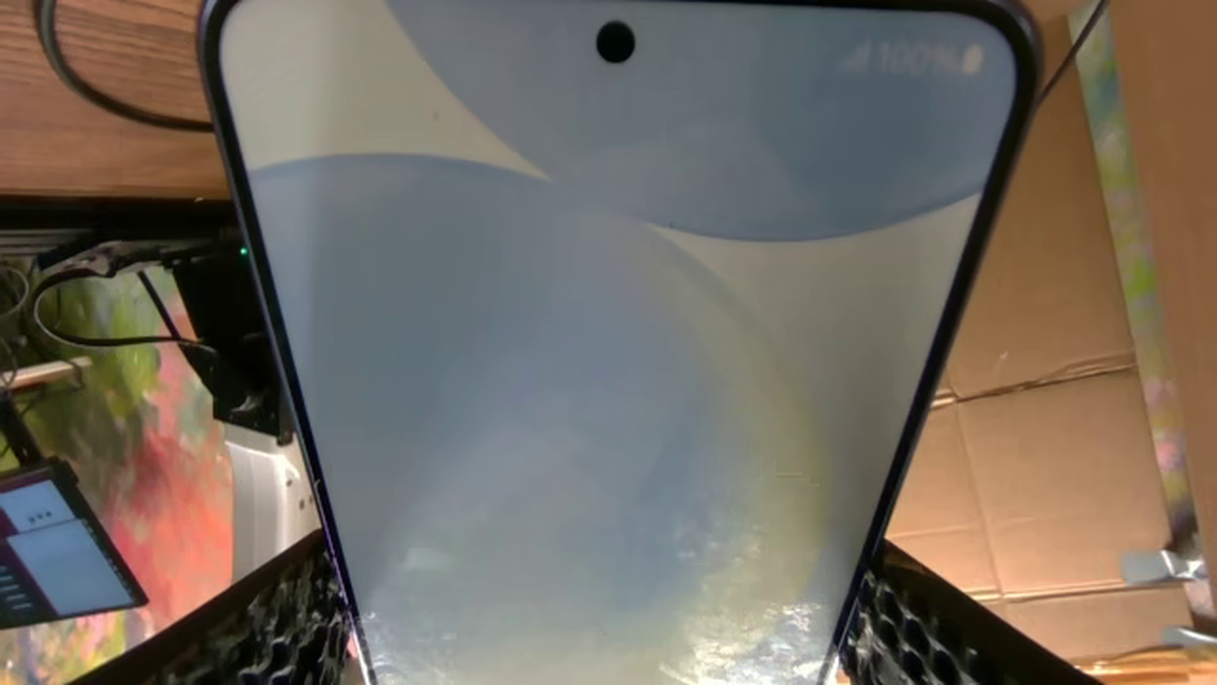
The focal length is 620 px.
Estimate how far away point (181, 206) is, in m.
0.417
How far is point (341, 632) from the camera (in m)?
0.087
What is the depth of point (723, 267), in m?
0.067
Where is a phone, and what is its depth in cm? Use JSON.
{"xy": [618, 210], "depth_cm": 6.5}
